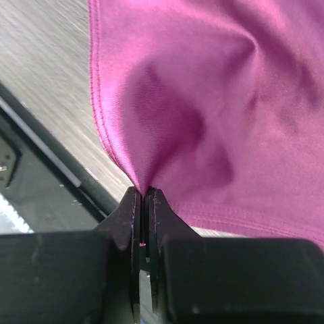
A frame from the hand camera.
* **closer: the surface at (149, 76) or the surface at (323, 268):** surface at (323, 268)
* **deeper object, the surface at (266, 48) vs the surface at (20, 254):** surface at (266, 48)
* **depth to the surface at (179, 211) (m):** 0.190
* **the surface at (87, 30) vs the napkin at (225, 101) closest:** napkin at (225, 101)
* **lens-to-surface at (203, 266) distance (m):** 0.032
